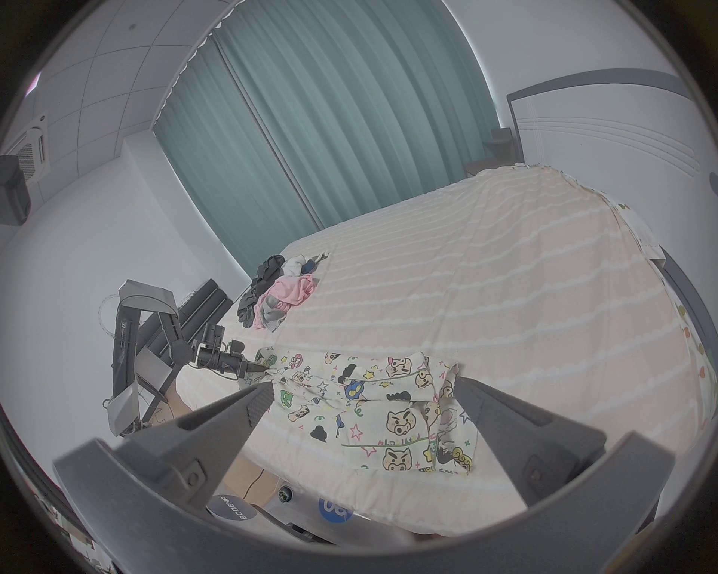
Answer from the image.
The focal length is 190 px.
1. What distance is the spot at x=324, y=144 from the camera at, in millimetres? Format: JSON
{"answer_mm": 1347}
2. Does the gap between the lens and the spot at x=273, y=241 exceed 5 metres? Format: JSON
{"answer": false}
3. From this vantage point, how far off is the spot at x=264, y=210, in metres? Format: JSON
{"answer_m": 1.901}
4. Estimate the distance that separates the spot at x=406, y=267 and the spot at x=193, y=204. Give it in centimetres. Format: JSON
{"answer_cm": 298.9}
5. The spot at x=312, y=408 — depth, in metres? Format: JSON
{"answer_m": 0.351}
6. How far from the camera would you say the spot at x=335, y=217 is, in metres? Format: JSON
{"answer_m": 1.784}
